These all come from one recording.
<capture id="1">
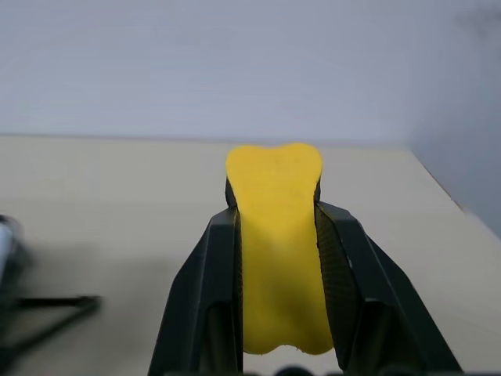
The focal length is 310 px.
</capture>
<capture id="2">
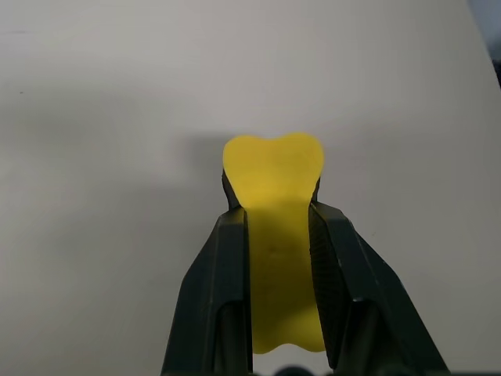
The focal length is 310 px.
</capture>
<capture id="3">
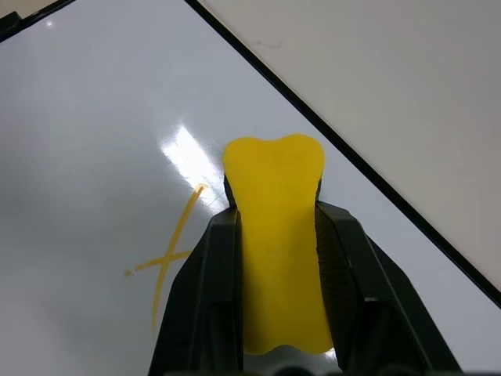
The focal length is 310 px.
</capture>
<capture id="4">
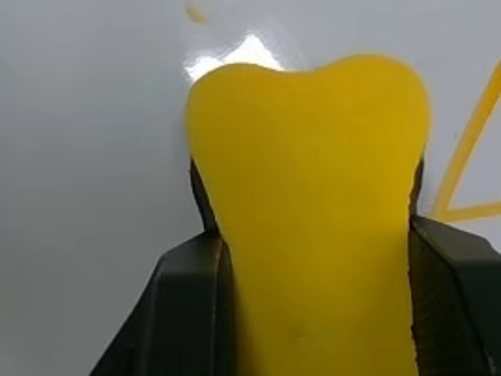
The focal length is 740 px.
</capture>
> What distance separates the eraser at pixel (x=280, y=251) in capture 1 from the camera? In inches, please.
3.4 inches.
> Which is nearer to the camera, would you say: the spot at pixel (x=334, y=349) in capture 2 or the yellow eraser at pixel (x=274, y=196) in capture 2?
The spot at pixel (x=334, y=349) in capture 2.
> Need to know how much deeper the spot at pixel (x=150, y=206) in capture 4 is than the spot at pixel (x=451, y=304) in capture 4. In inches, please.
1.7 inches.
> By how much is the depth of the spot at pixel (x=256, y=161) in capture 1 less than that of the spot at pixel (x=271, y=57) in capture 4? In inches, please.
1.1 inches.
